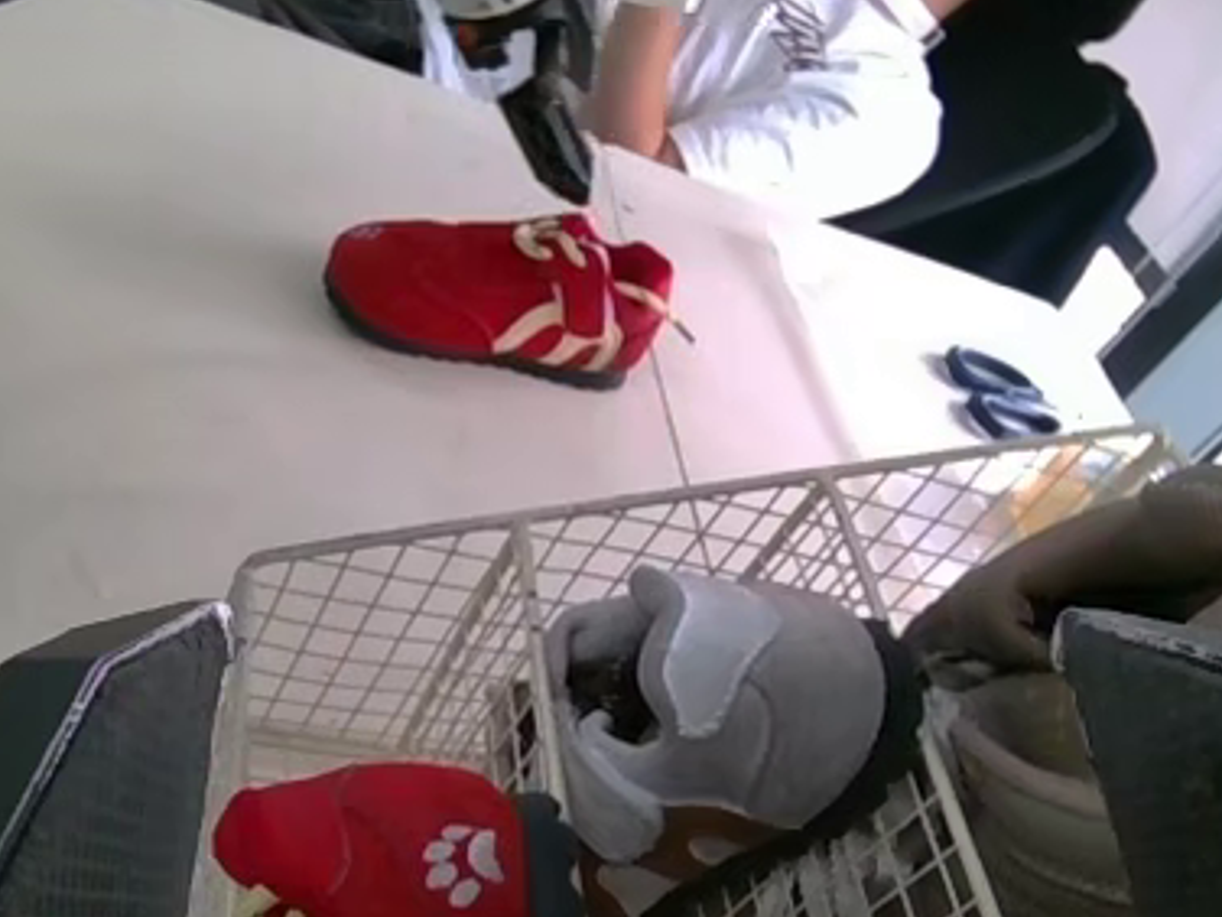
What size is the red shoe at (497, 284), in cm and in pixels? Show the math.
Real size ≈ 16.2 cm
Endpoints: (333, 253), (668, 318)
Size in the image = √((668 - 333)² + (318 - 253)²) = 341 px
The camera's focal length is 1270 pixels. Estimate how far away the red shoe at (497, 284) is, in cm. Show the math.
Depth = focal length × real size / size in the image = 1270 × 16.2 / 341 = 60.3 cm
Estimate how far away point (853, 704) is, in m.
0.279
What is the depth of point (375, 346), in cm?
59.2
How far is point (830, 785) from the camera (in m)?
0.279
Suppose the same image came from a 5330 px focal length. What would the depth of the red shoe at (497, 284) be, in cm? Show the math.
Depth = focal length × real size / size in the image = 5330 × 16.2 / 341 = 253.2 cm
